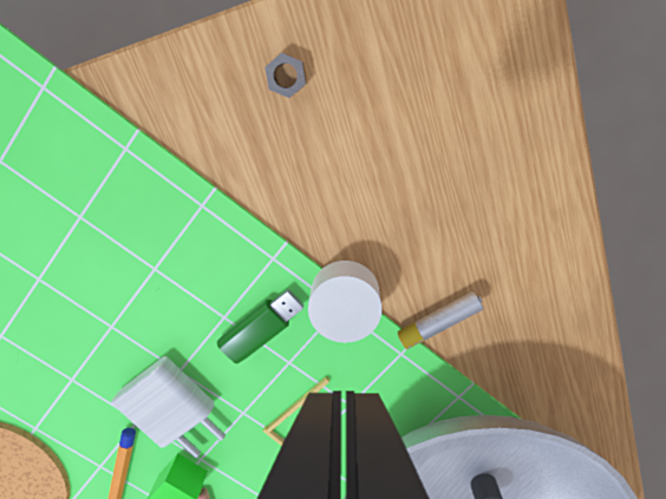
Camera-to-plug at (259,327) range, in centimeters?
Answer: 24.0 cm
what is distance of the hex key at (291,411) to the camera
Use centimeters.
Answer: 26.4 cm
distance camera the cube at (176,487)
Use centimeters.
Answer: 26.2 cm
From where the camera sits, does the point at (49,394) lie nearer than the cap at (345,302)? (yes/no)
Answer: no
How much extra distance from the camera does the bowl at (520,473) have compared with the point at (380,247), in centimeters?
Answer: 3.6 cm
